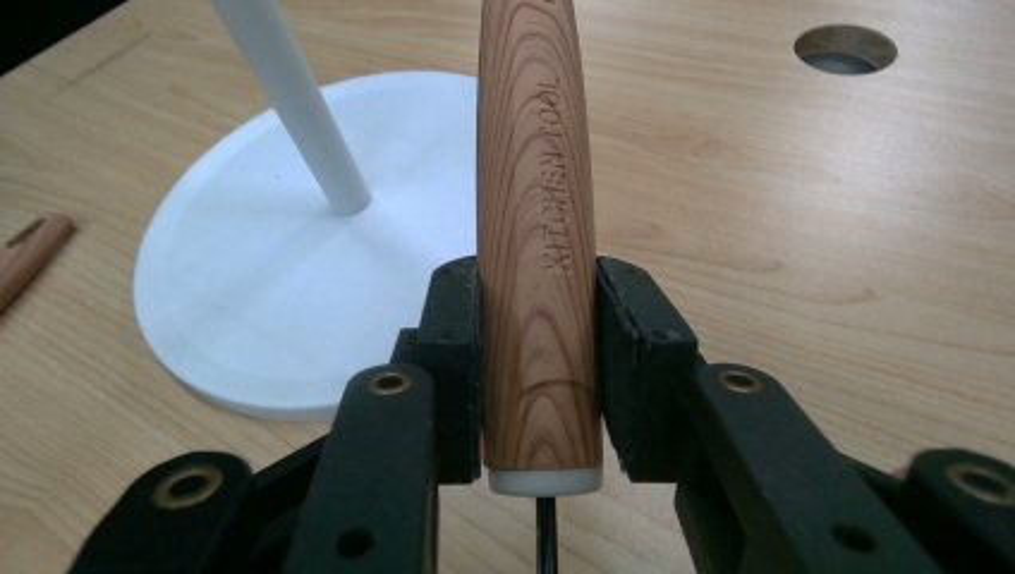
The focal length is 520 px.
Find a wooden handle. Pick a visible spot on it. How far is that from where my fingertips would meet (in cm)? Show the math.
Where the fingertips would meet: at (547, 317), depth ≈ 11.2 cm
Wooden handle: at (537, 233), depth ≈ 9.3 cm
Forward = object depth − fingertip depth = 9.3 − 11.2 = -1.9 cm
Right of the fingertips ≈ -0.3 cm
Down from the fingertips ≈ -1.6 cm
Straight-line distance = √(forward² + right² + down²) = √((-1.9)² + (-0.3)² + (-1.6)²) = 2.5 cm
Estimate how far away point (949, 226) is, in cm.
20.8
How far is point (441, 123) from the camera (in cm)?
27.2
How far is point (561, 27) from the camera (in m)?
0.107
